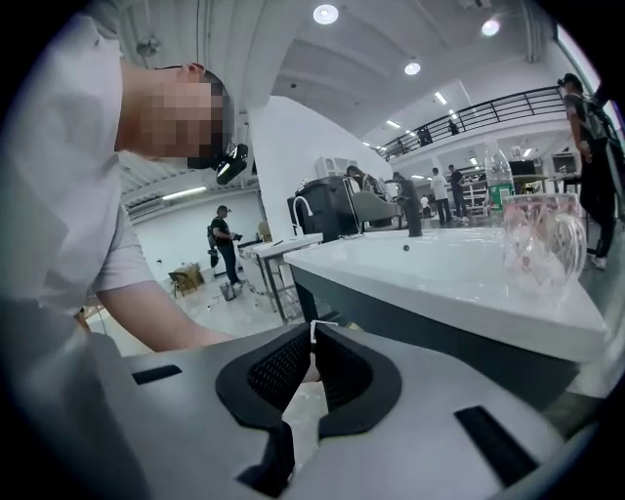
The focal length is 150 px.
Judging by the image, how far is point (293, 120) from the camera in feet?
7.51

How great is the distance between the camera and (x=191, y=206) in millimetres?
3498

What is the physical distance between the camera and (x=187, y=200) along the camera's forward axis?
337.9 cm

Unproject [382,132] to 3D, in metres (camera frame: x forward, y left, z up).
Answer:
(4.727, -2.761, 4.762)

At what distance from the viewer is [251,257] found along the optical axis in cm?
173.3

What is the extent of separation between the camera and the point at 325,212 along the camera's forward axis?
1446mm

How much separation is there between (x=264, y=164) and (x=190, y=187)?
2657mm

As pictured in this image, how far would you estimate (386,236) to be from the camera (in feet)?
1.73

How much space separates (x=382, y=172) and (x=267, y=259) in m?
3.90

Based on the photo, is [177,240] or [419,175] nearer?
[177,240]

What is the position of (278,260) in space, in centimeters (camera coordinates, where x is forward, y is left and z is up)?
(99.6, 24.1, -7.0)

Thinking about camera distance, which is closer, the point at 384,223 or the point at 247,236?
the point at 384,223

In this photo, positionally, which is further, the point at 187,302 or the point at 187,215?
the point at 187,215

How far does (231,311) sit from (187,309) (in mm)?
1171

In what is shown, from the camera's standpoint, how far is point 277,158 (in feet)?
5.44

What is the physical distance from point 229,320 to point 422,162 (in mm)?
6588

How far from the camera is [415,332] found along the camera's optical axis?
0.464ft
